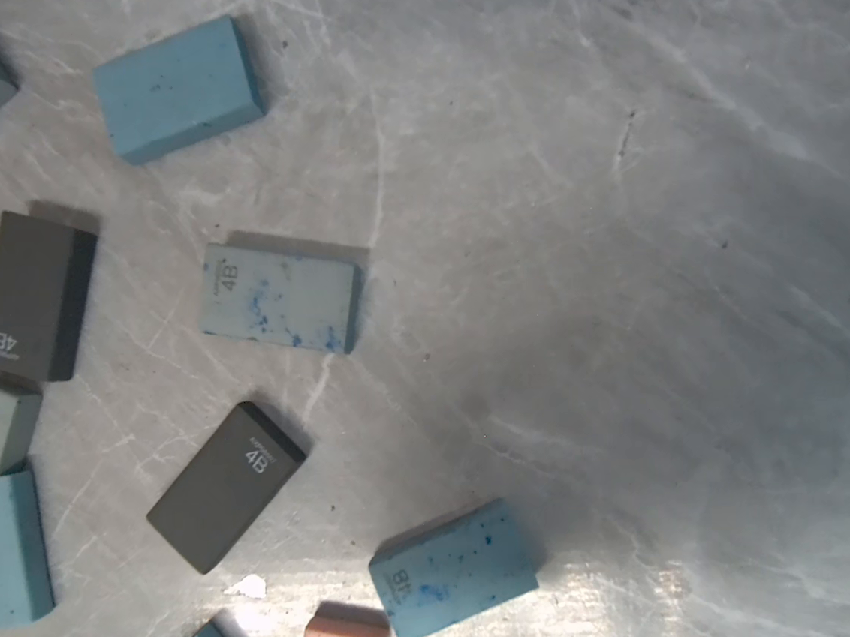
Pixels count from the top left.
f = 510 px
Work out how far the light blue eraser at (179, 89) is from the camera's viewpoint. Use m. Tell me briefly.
In this image, the depth of the light blue eraser at (179, 89) is roughly 0.145 metres.
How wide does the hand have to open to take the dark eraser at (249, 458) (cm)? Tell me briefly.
The estimated width of the dark eraser at (249, 458) is 2.5 centimetres.
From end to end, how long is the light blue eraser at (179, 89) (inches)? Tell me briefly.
Judging from the image, the light blue eraser at (179, 89) is about 1.8 inches long.
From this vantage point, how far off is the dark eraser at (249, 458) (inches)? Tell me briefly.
Relative to the camera, the dark eraser at (249, 458) sits at a depth of 5.9 inches.
